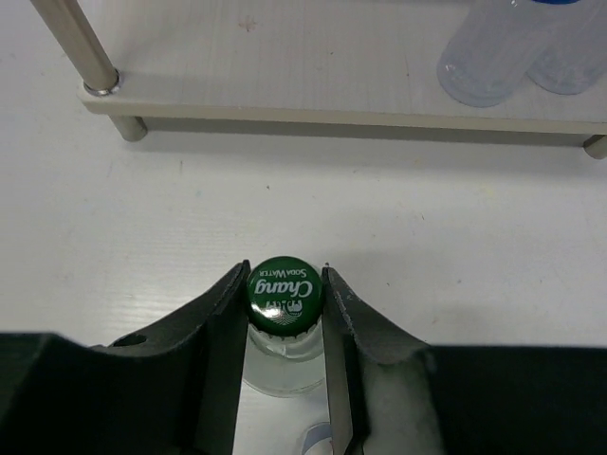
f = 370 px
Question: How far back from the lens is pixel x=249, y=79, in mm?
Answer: About 303mm.

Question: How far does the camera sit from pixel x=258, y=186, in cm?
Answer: About 34.2cm.

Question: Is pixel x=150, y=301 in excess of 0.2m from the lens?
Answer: Yes.

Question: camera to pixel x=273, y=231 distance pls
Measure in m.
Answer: About 0.327m.

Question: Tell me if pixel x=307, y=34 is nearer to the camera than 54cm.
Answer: Yes.

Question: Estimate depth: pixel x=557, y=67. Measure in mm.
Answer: About 297mm.

